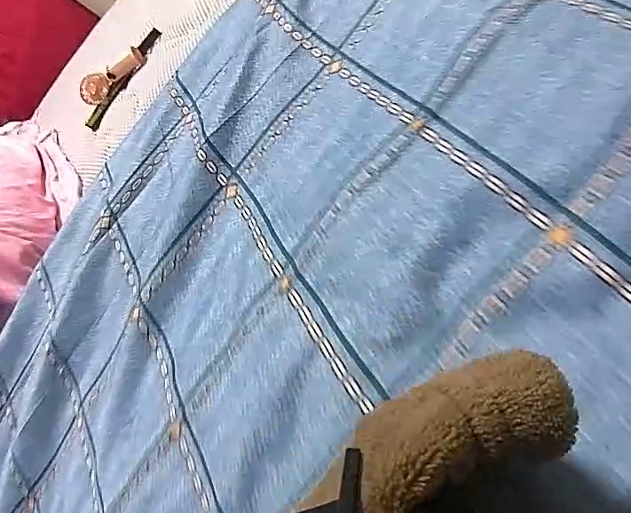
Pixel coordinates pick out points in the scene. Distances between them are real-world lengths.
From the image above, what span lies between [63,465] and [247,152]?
1.110 ft

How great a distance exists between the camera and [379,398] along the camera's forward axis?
0.881 feet

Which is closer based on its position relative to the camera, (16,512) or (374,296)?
(374,296)

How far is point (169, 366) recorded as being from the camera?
0.402 m

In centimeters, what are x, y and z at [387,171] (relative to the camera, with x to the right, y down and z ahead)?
(4.3, -5.2, 33.0)

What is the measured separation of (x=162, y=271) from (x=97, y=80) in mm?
1161

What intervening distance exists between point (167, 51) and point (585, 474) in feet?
4.363

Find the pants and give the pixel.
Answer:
(472, 423)

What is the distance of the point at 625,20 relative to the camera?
258mm

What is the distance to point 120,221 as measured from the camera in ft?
1.702

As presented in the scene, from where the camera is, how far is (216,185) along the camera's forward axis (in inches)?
17.71

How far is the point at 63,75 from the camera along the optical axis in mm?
2179

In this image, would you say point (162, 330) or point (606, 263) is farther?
point (162, 330)

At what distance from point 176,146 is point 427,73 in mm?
260

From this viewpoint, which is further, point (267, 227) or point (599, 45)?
point (267, 227)

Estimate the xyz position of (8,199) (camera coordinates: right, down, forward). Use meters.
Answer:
(-0.740, -0.158, 1.160)

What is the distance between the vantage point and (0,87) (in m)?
2.730

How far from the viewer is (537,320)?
9.06 inches
